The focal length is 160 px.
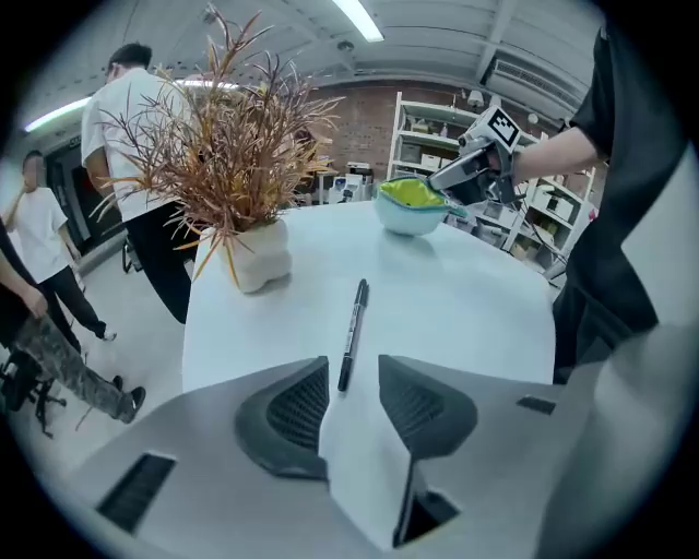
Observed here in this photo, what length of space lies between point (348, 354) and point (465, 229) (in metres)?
2.65

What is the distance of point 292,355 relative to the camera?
138 mm

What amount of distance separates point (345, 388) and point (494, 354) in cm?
16.7

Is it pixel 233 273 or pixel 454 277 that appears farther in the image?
pixel 454 277

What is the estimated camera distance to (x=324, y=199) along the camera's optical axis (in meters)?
3.16

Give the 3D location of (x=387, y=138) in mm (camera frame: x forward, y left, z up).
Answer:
(2270, -637, 2390)

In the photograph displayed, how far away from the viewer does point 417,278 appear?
247 millimetres

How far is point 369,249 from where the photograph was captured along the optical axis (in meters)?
0.31

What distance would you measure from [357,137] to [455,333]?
3.45m

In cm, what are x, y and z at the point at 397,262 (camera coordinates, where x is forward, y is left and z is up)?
(28.2, -8.3, 2.7)

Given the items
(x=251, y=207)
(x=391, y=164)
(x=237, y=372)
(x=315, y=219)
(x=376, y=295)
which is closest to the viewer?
(x=237, y=372)

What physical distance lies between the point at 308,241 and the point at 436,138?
8.014ft

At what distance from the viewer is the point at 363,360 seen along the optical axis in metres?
0.14

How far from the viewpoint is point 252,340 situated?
145mm

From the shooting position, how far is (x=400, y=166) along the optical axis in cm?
201.8

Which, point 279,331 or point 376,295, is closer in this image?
point 279,331

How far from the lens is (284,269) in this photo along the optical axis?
0.21 m

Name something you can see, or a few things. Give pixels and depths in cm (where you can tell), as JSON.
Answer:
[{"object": "pouch", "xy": [410, 209]}, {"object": "pen", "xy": [352, 329], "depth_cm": 16.4}]
